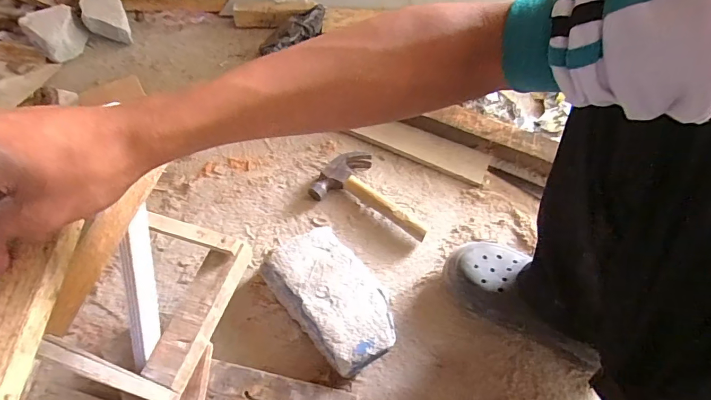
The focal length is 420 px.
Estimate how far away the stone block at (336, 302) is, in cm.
61.4
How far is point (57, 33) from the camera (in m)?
0.85
